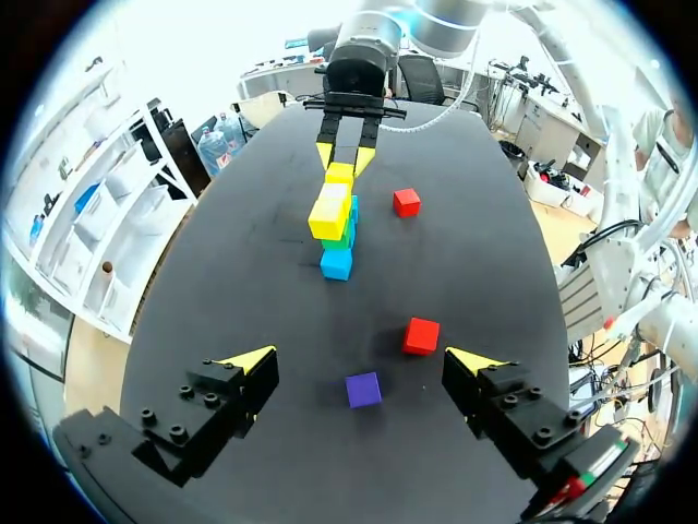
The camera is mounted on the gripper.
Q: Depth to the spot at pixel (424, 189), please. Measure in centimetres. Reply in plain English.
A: Looking through the camera, the spot at pixel (424, 189) is about 37.2 centimetres away.
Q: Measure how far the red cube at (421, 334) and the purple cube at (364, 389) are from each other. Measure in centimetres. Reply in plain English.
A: The red cube at (421, 334) and the purple cube at (364, 389) are 7.7 centimetres apart.
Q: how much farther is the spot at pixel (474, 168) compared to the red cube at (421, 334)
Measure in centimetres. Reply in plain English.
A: The extra depth of the spot at pixel (474, 168) over the red cube at (421, 334) is 19.4 centimetres.
